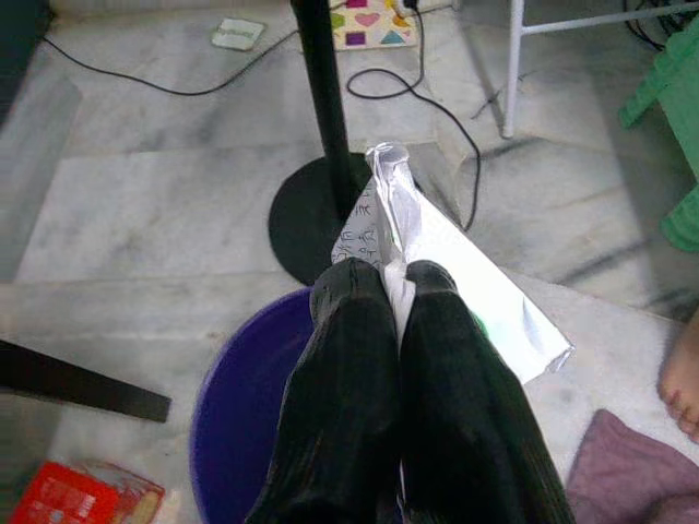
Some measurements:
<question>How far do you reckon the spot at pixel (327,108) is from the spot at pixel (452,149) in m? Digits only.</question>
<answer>0.353</answer>
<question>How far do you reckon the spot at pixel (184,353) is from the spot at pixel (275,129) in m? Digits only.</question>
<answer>0.456</answer>
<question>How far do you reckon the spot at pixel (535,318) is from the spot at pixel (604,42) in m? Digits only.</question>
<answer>1.047</answer>
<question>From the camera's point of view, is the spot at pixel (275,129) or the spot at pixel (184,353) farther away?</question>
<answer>spot at pixel (275,129)</answer>
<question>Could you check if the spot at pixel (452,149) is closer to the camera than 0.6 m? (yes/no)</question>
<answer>No</answer>
